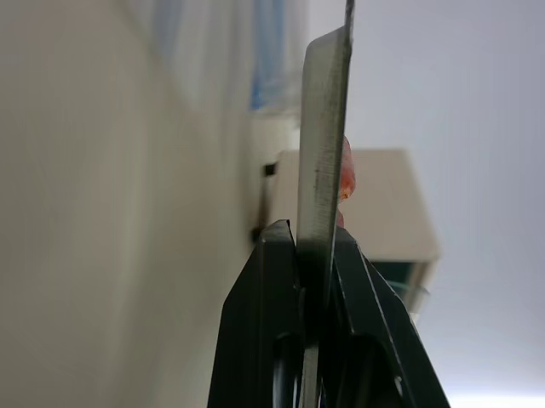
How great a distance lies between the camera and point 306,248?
6.8 centimetres

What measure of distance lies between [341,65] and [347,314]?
0.043 metres

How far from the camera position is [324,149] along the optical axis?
6.1 centimetres

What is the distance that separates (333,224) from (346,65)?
0.092ft

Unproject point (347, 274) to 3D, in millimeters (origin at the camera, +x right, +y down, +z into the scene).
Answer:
(14, 13, 65)

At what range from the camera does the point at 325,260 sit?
63mm

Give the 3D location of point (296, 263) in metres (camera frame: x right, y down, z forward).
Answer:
(0.005, 0.012, 0.069)

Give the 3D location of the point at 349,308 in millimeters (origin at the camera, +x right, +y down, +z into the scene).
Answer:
(13, 18, 58)

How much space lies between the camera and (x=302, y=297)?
0.211 feet

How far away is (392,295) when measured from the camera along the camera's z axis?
6.4cm

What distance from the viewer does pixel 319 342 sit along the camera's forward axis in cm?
6.5

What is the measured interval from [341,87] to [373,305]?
0.127ft

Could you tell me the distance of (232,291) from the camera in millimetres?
68

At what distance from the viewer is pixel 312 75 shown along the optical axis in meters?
0.066

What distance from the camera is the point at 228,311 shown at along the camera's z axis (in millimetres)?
63
